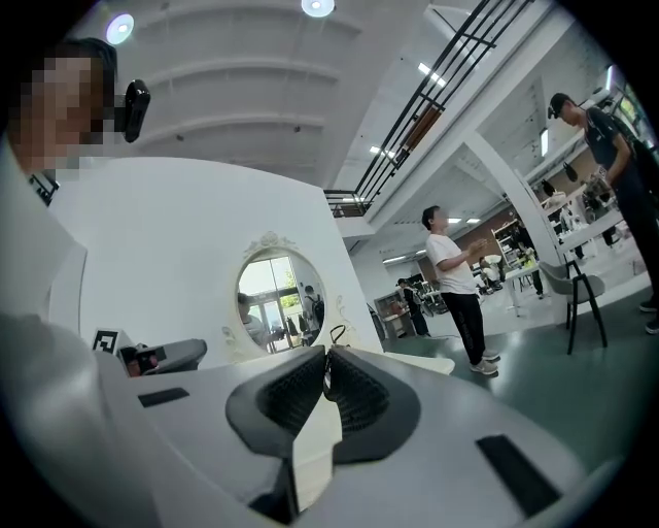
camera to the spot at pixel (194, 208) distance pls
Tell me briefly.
Around 0.73 m.

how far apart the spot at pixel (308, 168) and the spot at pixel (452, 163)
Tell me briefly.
Approximately 3.97 m.

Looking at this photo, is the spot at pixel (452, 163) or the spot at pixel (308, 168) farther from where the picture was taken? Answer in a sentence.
The spot at pixel (308, 168) is further away.

